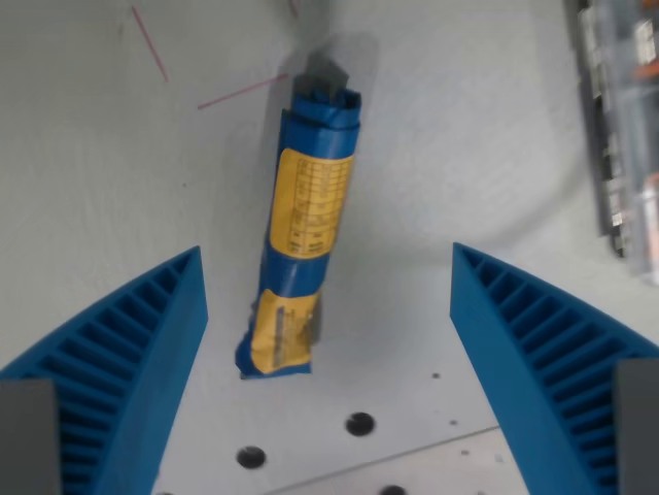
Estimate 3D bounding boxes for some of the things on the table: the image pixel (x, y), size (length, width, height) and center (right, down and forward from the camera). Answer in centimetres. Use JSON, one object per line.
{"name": "blue yellow rolled packet", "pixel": [318, 137], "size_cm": [14.6, 3.6, 3.6], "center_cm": [-1.6, -0.3, 30.1]}

